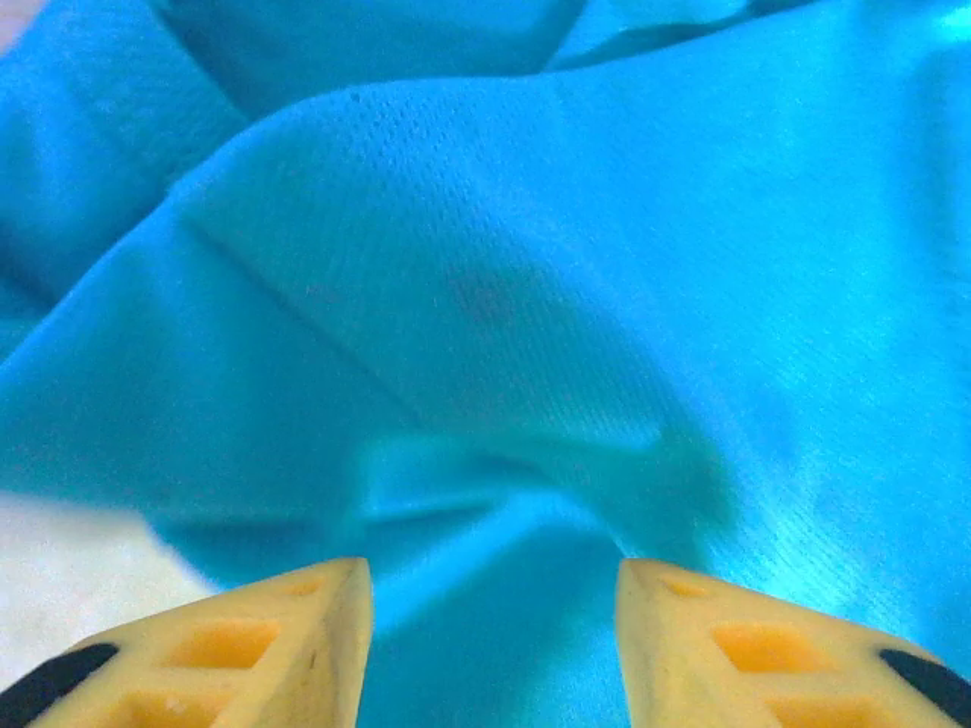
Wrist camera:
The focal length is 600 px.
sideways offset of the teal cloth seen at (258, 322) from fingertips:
left: 0.04m
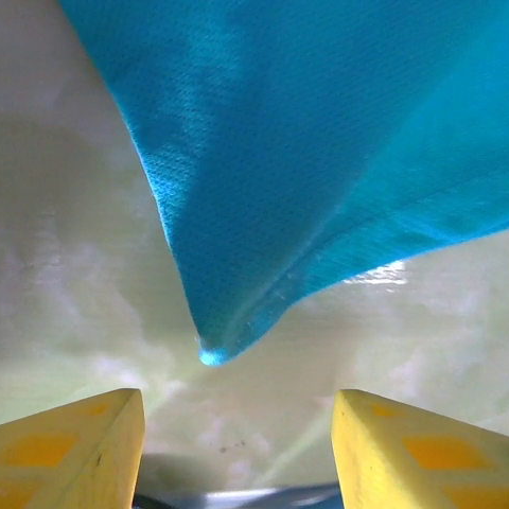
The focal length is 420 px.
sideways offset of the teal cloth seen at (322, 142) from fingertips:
right: 0.02m
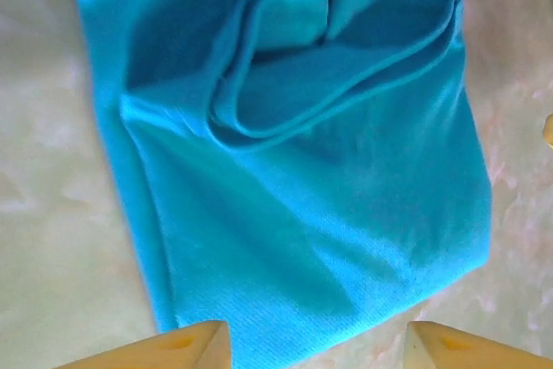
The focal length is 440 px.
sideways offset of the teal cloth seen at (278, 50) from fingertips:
left: 0.02m
